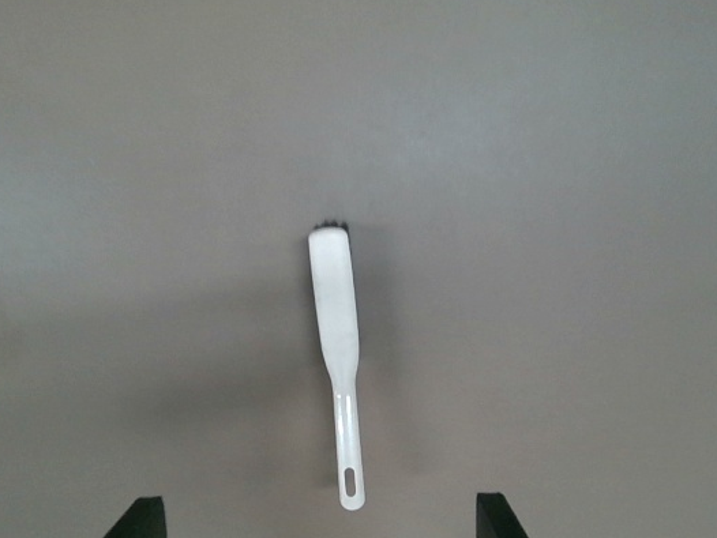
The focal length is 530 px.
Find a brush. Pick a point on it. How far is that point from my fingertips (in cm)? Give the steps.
Where the fingertips would meet: pixel (321, 503), depth ≈ 16.4 cm
Brush: pixel (337, 341), depth ≈ 53.0 cm
Ahead = object depth - fingertip depth = 53.0 - 16.4 = 36.6 cm
Right of the fingertips ≈ -0.8 cm
Down from the fingertips ≈ -3.0 cm
Straight-line distance = √(ahead² + right² + down²) = √(36.6² + (-0.8)² + (-3.0)²) = 36.7 cm
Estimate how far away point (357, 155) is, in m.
0.53
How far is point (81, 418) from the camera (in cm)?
59.8
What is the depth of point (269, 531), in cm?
62.6
